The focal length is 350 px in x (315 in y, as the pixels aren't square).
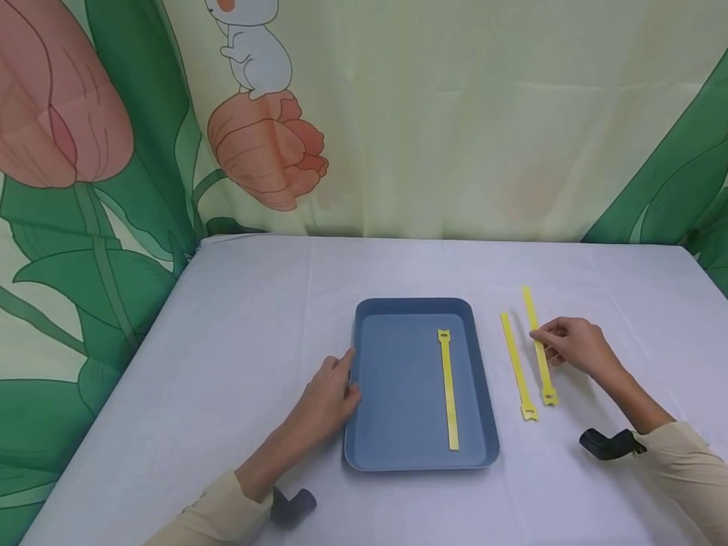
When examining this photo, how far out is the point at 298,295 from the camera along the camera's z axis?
2.123ft

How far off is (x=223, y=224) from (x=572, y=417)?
759 mm

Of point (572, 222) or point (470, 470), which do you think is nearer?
point (470, 470)

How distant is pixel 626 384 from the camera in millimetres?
380

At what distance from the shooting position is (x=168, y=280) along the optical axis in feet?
2.262

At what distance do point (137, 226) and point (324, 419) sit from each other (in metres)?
0.471

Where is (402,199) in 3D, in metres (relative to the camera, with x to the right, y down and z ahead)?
(0.076, -0.159, 0.686)

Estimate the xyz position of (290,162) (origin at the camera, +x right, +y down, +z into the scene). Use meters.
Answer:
(-0.134, -0.227, 0.683)

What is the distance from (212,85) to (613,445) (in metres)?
0.886

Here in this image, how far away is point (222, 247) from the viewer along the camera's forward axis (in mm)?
760

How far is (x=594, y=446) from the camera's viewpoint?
1.280 feet

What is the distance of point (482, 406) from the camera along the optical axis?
0.475 meters

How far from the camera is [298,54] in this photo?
1.699 feet

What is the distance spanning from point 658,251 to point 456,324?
1.651ft

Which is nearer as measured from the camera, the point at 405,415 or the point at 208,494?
the point at 208,494

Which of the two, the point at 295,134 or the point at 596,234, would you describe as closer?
the point at 295,134

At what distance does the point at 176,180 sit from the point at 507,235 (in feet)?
2.169

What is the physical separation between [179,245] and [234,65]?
0.364 meters

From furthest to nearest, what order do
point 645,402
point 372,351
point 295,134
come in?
point 295,134
point 372,351
point 645,402

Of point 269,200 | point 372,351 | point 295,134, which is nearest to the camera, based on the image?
point 372,351

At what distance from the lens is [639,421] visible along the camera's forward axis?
36.7cm

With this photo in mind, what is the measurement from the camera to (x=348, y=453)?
454mm

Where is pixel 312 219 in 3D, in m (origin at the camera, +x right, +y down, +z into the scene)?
(-0.109, -0.128, 0.779)
